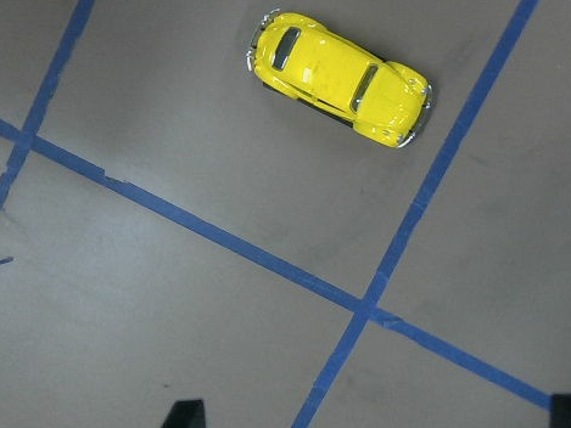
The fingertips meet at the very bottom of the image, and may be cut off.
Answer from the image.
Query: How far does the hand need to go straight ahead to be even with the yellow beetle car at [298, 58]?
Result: 6.9 in
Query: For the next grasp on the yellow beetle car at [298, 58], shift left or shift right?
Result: left
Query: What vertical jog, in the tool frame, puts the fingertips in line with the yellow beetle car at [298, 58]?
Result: up by 4.8 in
